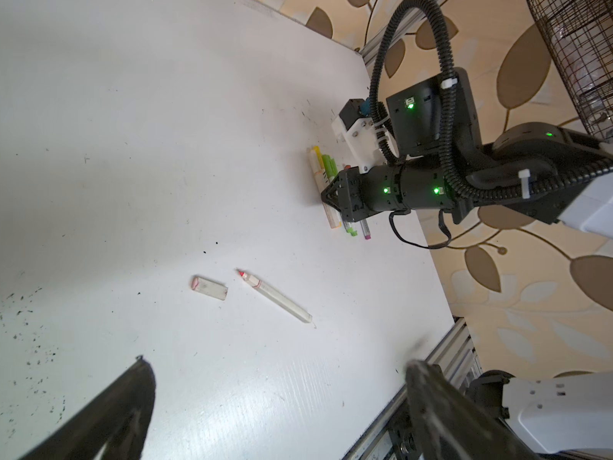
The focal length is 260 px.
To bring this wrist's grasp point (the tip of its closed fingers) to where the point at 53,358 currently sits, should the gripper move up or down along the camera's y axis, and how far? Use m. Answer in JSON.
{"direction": "down", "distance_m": 0.043}

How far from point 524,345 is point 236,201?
71.3cm

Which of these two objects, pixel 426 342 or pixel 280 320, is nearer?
pixel 280 320

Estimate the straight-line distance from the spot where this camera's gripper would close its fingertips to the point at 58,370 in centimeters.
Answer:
21.0

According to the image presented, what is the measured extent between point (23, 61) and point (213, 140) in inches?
7.38

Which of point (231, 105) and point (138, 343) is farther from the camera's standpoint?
point (231, 105)

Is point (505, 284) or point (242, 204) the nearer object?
point (242, 204)

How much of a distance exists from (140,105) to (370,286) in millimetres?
430

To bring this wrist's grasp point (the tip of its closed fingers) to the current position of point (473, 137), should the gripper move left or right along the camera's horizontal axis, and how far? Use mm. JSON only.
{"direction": "right", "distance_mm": 162}

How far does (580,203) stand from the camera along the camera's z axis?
23.2cm

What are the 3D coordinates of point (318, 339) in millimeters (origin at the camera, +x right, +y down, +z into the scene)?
(15, 144, 364)

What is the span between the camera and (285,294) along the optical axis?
34.6cm

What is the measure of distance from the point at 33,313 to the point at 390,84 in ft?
2.832

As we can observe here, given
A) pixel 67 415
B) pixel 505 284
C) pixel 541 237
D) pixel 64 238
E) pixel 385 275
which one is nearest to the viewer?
pixel 67 415

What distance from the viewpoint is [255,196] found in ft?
1.164

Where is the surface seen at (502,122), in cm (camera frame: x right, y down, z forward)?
(42.5, -22.2, 60.7)

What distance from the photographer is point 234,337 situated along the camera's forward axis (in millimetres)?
283

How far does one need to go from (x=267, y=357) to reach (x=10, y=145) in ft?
1.027

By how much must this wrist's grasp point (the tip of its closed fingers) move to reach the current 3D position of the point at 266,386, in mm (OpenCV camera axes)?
(-38, 119, 200)

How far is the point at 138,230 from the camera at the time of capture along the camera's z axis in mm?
244

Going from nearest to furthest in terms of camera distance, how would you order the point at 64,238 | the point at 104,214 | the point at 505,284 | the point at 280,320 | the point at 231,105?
the point at 64,238, the point at 104,214, the point at 280,320, the point at 231,105, the point at 505,284

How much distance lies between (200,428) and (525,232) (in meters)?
0.701

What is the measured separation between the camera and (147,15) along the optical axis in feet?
1.032

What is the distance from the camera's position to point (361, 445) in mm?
363

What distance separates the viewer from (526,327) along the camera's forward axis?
62.5 cm

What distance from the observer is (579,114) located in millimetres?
451

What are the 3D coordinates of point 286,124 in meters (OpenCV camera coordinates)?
(-0.038, -0.171, 0.440)
